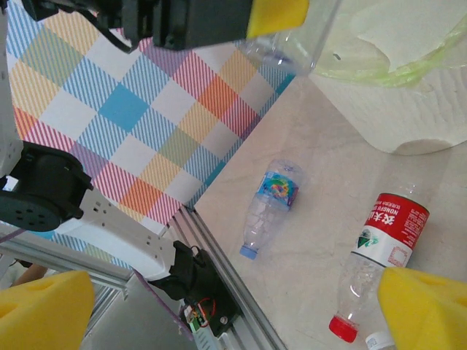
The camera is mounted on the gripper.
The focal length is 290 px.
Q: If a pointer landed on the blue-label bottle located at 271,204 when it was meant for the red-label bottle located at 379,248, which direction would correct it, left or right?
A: Right.
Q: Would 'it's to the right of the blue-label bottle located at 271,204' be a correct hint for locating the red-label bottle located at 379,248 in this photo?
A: Yes.
